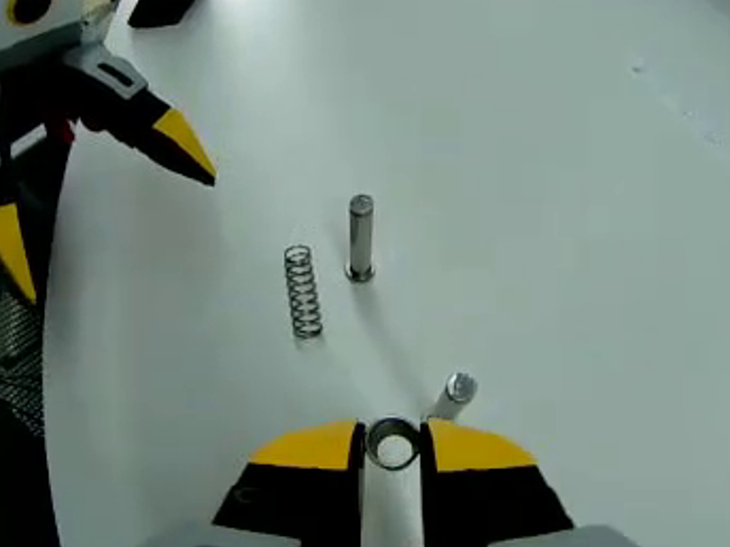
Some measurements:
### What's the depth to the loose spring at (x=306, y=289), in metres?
Approx. 0.249m

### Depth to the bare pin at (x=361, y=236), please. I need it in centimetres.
Approx. 22.3cm

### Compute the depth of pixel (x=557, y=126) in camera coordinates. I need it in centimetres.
Approx. 34.2cm

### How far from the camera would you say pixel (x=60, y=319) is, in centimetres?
Approx. 23.4cm

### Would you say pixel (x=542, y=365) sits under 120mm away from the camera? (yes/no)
No

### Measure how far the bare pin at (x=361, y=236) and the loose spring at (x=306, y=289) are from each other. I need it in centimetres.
Approx. 4.9cm

